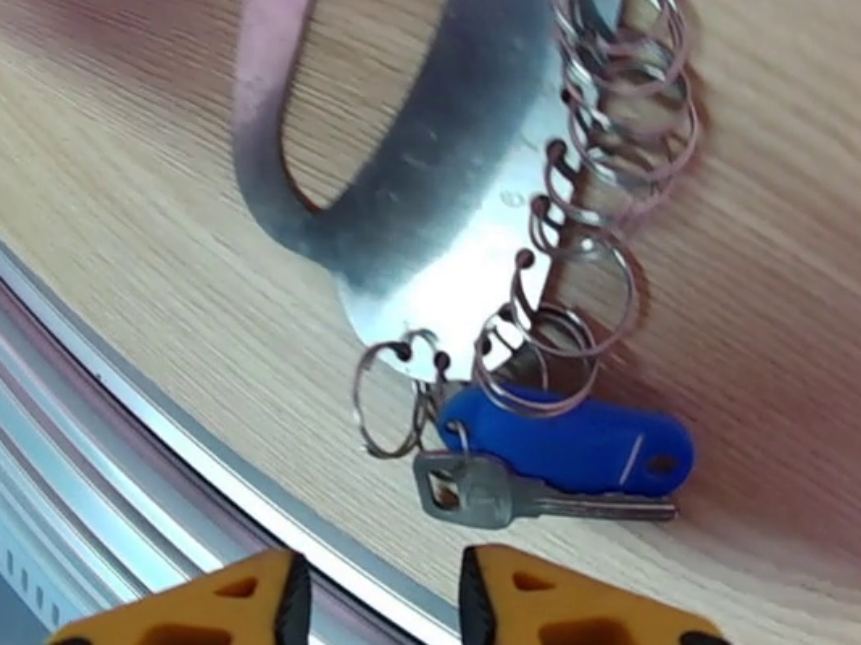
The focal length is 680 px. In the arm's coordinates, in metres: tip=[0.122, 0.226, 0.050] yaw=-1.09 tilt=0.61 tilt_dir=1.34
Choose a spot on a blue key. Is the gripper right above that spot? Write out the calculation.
Blue key: at (571, 449)
Spot straight below the gripper: (476, 485)
Offset right in the picture ≈ 0.018 m
Offset up in the picture ≈ 0.010 m
Picture right, in the arm's axes = (cos(yaw), sin(yaw)) = (cos(-1.09), sin(-1.09)) = (0.462, -0.887)
Picture up, in the arm's axes = (-sin(yaw), cos(yaw)) = (0.887, 0.462)
Move = offset right · picture right + offset up · picture up = 0.018 · (0.462, -0.887) + 0.010 · (0.887, 0.462) = (0.017, -0.011) m
Goal = tip + move = (0.122, 0.226) + (0.017, -0.011) = (0.139, 0.215) m
Length of the move = √(0.017² + (-0.011)²) = 0.02025 m
Lined up (within 0.02 m)? 0.02025 ≥ 0.02, so no
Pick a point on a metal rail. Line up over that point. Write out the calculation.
Metal rail: at (110, 424)
Spot straight below the gripper: (476, 485)
Offset right in the picture ≈ -0.117 m
Offset up in the picture ≈ -0.015 m, ignoring height (the point only appears above the landing spot because of the viewpoint)
Picture right, in the arm's axes = (cos(yaw), sin(yaw)) = (cos(-1.09), sin(-1.09)) = (0.462, -0.887)
Picture up, in the arm's axes = (-sin(yaw), cos(yaw)) = (0.887, 0.462)
Move = offset right · picture right + offset up · picture up = -0.117 · (0.462, -0.887) + (-0.015) · (0.887, 0.462) = (-0.067, 0.097) m
Goal = tip + move = (0.122, 0.226) + (-0.067, 0.097) = (0.055, 0.323) m
Length of the move = √((-0.067)² + 0.097²) = 0.118 m
Lined up already (within 0.02 m)? 0.118 ≥ 0.02, so no
